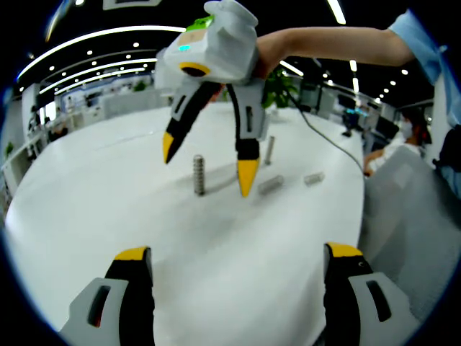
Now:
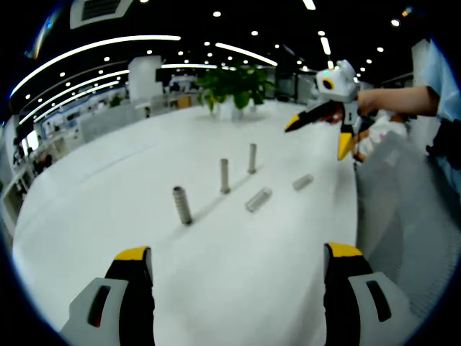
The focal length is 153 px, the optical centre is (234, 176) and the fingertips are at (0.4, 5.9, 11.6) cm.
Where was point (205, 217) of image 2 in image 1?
[218, 191]
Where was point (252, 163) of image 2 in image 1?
[269, 155]
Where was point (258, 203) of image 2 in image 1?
[270, 188]
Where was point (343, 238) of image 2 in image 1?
[346, 238]
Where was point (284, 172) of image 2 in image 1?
[298, 168]
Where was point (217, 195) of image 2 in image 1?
[233, 175]
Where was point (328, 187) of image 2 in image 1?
[338, 187]
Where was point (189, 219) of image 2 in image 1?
[203, 191]
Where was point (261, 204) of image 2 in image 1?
[272, 190]
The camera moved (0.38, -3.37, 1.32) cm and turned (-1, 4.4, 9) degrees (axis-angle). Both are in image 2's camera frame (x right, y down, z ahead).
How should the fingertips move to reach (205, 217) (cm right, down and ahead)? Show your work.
Match in image 1: (218, 191)
Lens distortion: small
Without the rotation = (218, 191) rotated by (1, -4.4, -9) degrees = (208, 192)
Parallax in y = 192 − 217 = -25 px
Pixels from centre = 192 − 176 = 16 px
Depth = (focal length × move down − pixels from centre × move ahead) / parallax = (153 × (-3.37) − 16 × 1.32) / (-25) = (-515.61 − 21.12) / (-25) = -536.73 / (-25) = 21.5 cm
Right of the camera ≈ -4.2 cm
Down from the camera ≈ 5.9 cm
From the fingertips = (right, down, depth) − fingertips = (-4.2, 5.9, 21.5) − (0.4, 5.9, 11.6) = (-4.6, 0.0, 9.9) cm
Is that point where the fingertips would close? no
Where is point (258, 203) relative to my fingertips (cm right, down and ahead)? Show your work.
Match in image 1: (270, 188)
Lens distortion: small
Without the rotation = (270, 188) rotated by (1, -4.4, -9) degrees = (259, 180)
Parallax in y = 180 − 203 = -23 px
Pixels from centre = 180 − 176 = 4 px
Depth = (focal length × move down − pixels from centre × move ahead) / parallax = (153 × (-3.37) − 4 × 1.32) / (-23) = (-515.61 − 5.28) / (-23) = -520.89 / (-23) = 22.6 cm
Right of the camera = (x − centre x) × depth / focal length = (258 − 234) × 22.6 / 153 = 3.5 cm
Down from the camera = (y − centre y) × depth / focal length = (203 − 176) × 22.6 / 153 = 4.0 cm
From the fingertips = (right, down, depth) − fingertips = (3.5, 4.0, 22.6) − (0.4, 5.9, 11.6) = (3.1, -1.9, 11.0) cm
Is that point where the fingertips would close? no
